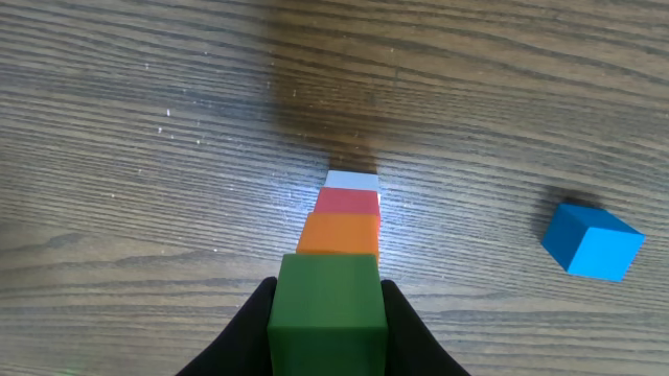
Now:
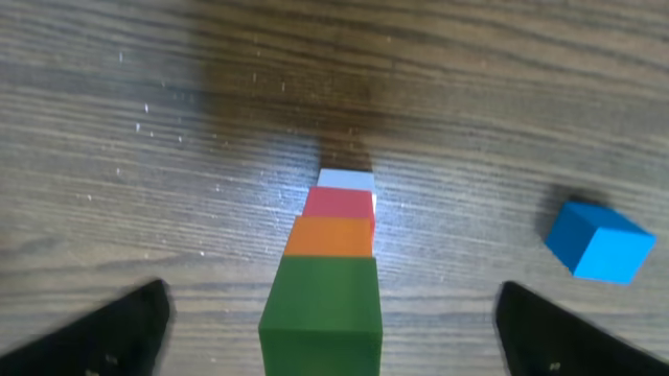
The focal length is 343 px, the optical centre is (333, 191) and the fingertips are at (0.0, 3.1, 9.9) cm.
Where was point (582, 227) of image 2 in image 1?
[576, 227]
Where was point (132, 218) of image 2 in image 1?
[151, 216]
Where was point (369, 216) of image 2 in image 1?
[375, 215]
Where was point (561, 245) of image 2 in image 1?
[556, 245]
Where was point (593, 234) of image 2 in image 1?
[584, 234]
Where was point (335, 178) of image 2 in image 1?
[342, 178]
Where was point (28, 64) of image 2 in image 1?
[64, 73]
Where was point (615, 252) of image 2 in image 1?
[606, 251]
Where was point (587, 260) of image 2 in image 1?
[580, 259]
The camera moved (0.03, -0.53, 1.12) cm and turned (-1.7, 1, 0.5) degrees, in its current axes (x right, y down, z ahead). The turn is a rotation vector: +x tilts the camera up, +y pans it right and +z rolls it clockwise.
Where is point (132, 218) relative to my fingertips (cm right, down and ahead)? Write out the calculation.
Same point in image 1: (151, 216)
Lens distortion: small
Corrected for the turn = (151, 216) rotated by (1.7, -1, -0.5) degrees = (144, 208)
Shift in x = 144 − 132 = 12 px
Pixels from centre = 144 − 333 = -189 px
Depth = (focal length × move right − pixels from centre × move ahead) ÷ shift = (343 × 0.03 − (-189) × 1.12) ÷ 12 = (10.29 − (-211.68)) ÷ 12 = 221.97 ÷ 12 = 18.5 cm
Right of the camera = (x − centre x) × depth ÷ focal length = (132 − 333) × 18.5 ÷ 343 = -10.8 cm
Down from the camera = (y − centre y) × depth ÷ focal length = (218 − 191) × 18.5 ÷ 343 = 1.5 cm
From the fingertips = (right, down, depth) − fingertips = (-10.8, 1.5, 18.5) − (0.0, 3.1, 9.9) = (-10.8, -1.6, 8.6) cm
Would the fingertips close on that exact spot? no
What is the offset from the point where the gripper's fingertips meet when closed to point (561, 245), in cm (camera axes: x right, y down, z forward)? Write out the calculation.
Same point in image 1: (556, 245)
Lens distortion: small
Corrected for the turn = (556, 245) rotated by (1.7, -1, -0.5) degrees = (547, 232)
Shift in x = 547 − 561 = -14 px
Pixels from centre = 547 − 333 = 214 px
Depth = (focal length × move right − pixels from centre × move ahead) ÷ shift = (343 × 0.03 − 214 × 1.12) ÷ (-14) = (10.29 − 239.68) ÷ (-14) = -229.39 ÷ (-14) = 16.4 cm
Right of the camera = (x − centre x) × depth ÷ focal length = (561 − 333) × 16.4 ÷ 343 = 10.9 cm
Down from the camera = (y − centre y) × depth ÷ focal length = (245 − 191) × 16.4 ÷ 343 = 2.6 cm
From the fingertips = (right, down, depth) − fingertips = (10.9, 2.6, 16.4) − (0.0, 3.1, 9.9) = (10.9, -0.5, 6.5) cm
Would the fingertips close on that exact spot? no
